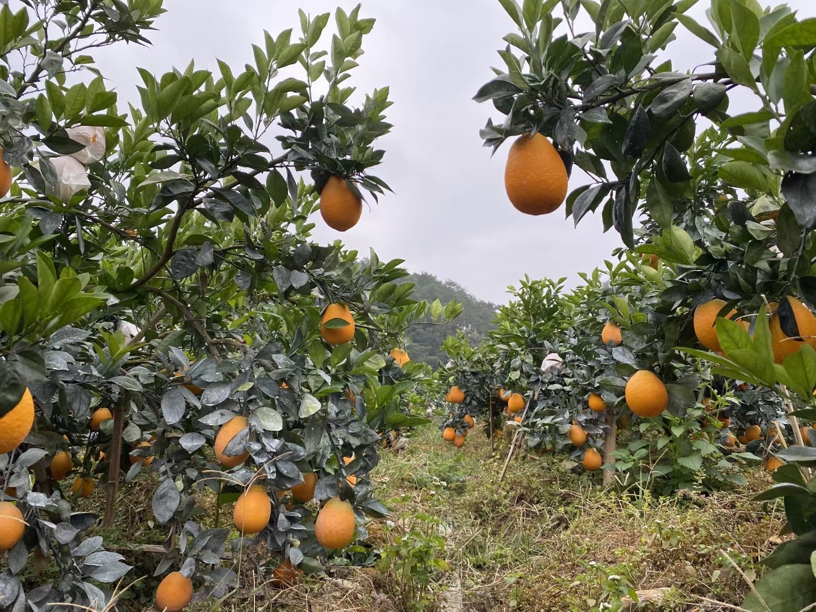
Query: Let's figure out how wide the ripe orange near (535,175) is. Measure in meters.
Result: Approximately 0.072 m
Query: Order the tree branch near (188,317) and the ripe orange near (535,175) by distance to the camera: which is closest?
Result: The ripe orange
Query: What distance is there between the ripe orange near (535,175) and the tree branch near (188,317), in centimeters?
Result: Approximately 65.9 cm
